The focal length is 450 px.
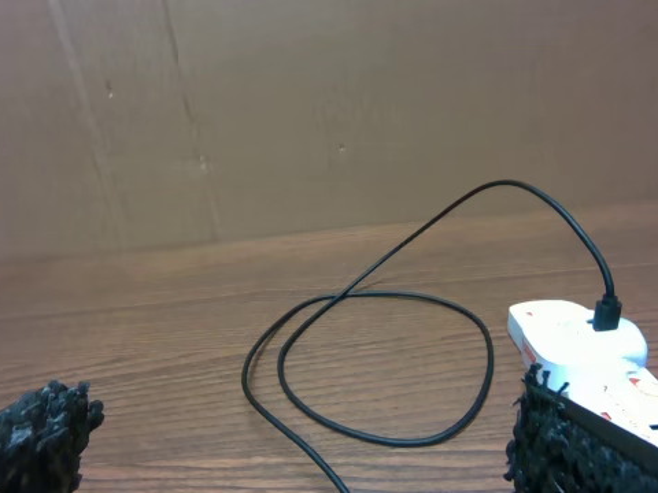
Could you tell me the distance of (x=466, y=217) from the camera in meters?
0.611

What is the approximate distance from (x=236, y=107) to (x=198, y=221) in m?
0.172

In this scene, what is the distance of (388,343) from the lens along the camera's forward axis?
394 mm

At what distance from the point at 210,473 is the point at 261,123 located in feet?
1.375

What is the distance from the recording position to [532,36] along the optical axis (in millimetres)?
529

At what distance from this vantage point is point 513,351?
0.367 meters

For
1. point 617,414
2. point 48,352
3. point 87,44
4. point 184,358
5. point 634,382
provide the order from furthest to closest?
point 87,44 > point 48,352 > point 184,358 > point 634,382 > point 617,414

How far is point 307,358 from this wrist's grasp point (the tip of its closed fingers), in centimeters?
30.1

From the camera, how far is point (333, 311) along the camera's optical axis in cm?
44.6

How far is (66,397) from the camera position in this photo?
8.4cm

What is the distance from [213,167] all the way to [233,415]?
1.189ft

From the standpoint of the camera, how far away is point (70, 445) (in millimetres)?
86

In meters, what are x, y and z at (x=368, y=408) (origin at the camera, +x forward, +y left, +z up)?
(0.330, -0.028, -0.120)

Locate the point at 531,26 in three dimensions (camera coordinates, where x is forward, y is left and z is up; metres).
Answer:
(0.524, -0.234, 0.255)

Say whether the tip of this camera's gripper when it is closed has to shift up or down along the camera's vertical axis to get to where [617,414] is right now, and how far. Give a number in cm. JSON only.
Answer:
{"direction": "down", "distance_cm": 6.5}

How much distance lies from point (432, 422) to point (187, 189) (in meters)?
0.451

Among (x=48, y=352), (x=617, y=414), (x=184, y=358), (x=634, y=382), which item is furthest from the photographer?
(x=48, y=352)

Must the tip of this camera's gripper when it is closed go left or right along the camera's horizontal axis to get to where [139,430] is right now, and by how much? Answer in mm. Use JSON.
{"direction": "left", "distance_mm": 141}

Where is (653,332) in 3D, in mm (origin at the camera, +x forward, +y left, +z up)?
(372, -262, -69)

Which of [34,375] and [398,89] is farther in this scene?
[398,89]

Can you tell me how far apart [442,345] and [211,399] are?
197mm

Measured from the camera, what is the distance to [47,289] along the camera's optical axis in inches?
22.38

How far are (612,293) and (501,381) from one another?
10.1 centimetres

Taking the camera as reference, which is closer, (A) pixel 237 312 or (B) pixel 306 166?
(A) pixel 237 312

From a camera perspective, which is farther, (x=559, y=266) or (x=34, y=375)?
(x=559, y=266)

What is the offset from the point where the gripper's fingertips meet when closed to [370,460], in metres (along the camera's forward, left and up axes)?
(0.196, -0.032, -0.105)

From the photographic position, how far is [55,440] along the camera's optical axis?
0.262 feet
